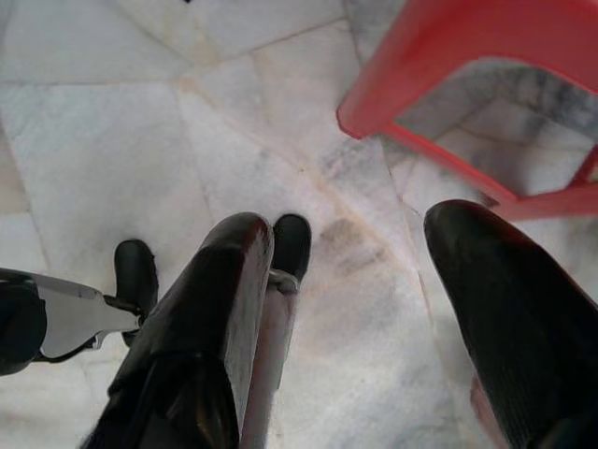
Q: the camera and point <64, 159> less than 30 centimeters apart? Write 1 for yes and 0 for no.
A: 0
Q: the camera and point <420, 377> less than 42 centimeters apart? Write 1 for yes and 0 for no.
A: 0
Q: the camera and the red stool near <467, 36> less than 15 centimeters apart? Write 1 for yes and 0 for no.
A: 0
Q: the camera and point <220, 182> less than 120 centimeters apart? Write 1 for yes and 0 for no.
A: 1
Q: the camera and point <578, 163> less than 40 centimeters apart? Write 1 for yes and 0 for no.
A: 0
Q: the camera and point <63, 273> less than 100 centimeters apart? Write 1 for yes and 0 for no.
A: 1
